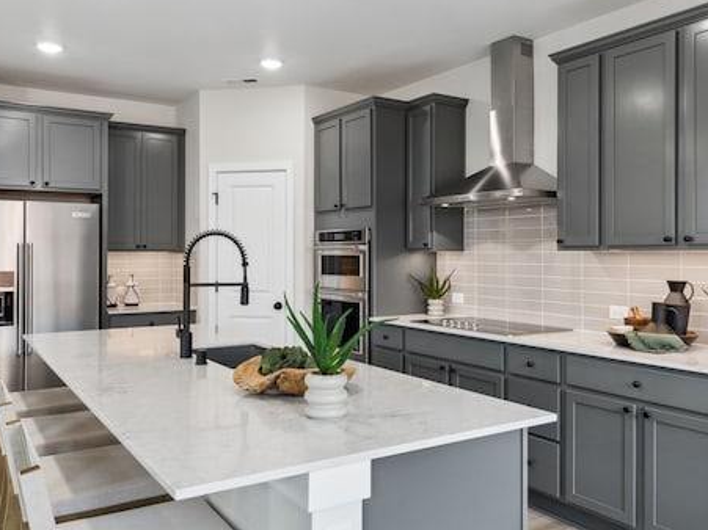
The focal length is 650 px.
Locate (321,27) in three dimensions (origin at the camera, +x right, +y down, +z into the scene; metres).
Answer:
(-0.20, -1.47, 3.97)

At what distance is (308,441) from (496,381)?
7.27 ft

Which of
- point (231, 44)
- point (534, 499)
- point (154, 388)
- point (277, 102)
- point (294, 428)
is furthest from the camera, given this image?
point (277, 102)

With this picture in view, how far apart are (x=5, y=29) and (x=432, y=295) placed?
333 cm

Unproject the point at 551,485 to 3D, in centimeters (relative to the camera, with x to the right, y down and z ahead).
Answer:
(101, 113, 338)

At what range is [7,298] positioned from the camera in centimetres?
469

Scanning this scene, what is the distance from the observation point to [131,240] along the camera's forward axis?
568 centimetres

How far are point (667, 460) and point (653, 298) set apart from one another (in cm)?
96

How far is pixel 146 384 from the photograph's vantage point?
2.33 meters

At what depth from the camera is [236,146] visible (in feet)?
18.2

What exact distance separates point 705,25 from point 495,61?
1503 mm

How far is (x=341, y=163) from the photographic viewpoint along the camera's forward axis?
5.00 meters

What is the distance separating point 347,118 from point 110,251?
2.40 metres

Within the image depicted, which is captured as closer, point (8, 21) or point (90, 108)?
point (8, 21)

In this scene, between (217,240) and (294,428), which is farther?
(217,240)

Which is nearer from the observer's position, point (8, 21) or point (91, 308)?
point (8, 21)

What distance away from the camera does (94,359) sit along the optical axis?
9.28 ft

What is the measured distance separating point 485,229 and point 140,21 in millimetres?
2625

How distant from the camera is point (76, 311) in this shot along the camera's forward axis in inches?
195

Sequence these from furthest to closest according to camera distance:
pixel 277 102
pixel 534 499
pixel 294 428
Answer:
pixel 277 102
pixel 534 499
pixel 294 428

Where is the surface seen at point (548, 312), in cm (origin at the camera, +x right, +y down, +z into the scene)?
(122, 30, 409)

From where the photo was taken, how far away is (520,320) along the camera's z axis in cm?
427

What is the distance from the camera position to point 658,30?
3.07 m
